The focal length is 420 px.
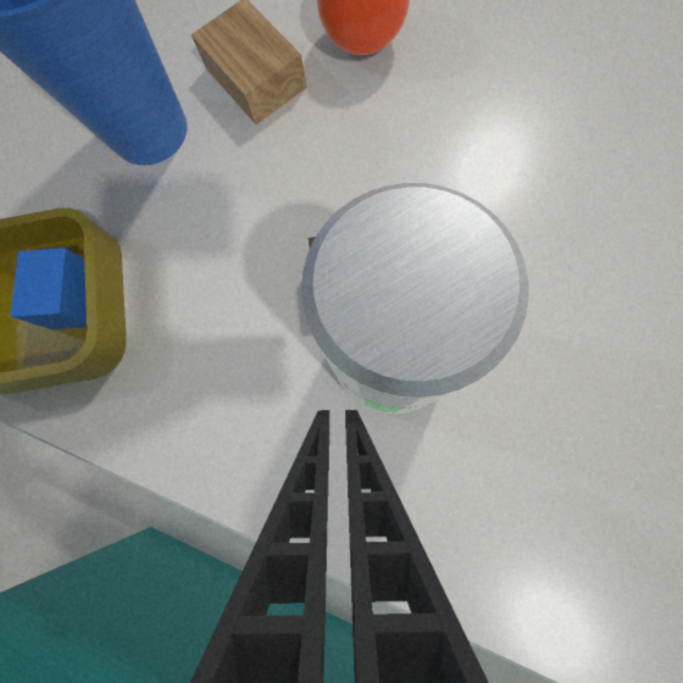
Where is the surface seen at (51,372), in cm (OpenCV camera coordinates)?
(-15.1, 1.6, 22.0)

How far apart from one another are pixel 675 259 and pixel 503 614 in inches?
8.45

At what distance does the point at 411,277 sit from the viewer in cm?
12.0

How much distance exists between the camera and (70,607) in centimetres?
59.1

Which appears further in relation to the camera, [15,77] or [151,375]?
[15,77]

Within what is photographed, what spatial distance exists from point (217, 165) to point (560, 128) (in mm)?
217

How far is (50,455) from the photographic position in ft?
3.299

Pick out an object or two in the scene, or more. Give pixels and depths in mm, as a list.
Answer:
- can (414, 294): 119 mm
- tray (61, 343): 249 mm
- cup (98, 71): 200 mm
- block (50, 289): 224 mm

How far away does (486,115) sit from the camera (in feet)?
0.875

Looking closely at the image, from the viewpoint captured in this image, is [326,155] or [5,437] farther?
[5,437]

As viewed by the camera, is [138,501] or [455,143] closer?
[455,143]

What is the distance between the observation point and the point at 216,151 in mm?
274

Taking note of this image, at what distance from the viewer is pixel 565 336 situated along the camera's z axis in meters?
0.235

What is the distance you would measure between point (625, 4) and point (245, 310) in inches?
12.54

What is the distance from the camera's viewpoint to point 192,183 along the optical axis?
270 millimetres

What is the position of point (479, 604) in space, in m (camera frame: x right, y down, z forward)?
(0.069, 0.131, 0.210)

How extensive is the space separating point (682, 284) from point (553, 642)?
0.201 m

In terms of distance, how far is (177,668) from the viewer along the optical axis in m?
0.560
